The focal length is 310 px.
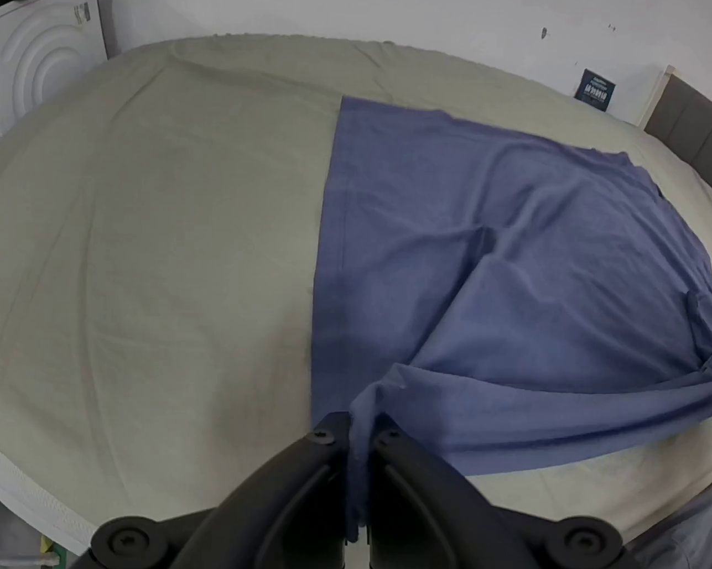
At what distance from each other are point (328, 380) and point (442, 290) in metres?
0.107

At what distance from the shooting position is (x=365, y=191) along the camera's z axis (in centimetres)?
28.6

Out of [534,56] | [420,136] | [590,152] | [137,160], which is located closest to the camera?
[137,160]

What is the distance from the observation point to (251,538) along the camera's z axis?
46mm

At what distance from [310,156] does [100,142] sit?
1.033 ft

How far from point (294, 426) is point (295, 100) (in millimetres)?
410

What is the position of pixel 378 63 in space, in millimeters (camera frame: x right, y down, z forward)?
(49, -480, 573)

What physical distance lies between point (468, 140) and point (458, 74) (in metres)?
0.407

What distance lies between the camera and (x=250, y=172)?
0.288 m

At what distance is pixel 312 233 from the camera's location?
0.250m

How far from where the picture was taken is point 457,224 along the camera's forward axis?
0.273 m

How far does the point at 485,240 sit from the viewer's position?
10.16 inches

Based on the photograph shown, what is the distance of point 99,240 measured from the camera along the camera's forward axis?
0.731 feet

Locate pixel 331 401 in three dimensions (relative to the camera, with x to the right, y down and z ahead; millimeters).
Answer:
(-14, 68, 175)

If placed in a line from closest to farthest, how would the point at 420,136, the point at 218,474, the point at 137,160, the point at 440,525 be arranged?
the point at 440,525 < the point at 218,474 < the point at 137,160 < the point at 420,136

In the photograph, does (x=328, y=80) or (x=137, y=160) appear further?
(x=328, y=80)

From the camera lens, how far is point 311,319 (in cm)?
20.7

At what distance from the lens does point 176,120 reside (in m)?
0.344

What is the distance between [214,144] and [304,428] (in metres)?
0.314

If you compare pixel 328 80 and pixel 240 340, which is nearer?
pixel 240 340

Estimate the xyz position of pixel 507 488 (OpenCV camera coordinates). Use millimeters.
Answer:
(91, 124, 151)

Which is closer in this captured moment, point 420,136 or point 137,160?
point 137,160

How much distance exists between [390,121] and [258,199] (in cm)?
22.0
